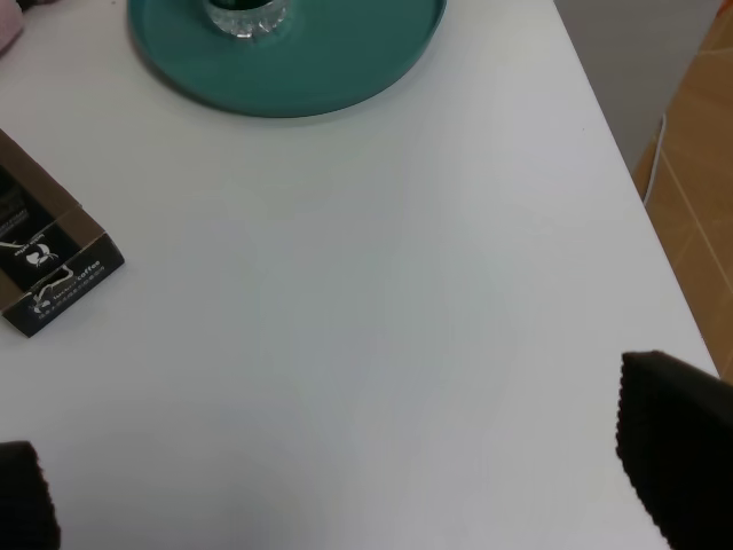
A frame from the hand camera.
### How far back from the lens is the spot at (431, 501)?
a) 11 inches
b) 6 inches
a

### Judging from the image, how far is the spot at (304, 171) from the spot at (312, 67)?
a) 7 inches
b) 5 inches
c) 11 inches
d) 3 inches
d

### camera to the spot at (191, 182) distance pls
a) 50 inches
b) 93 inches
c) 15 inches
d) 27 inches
c

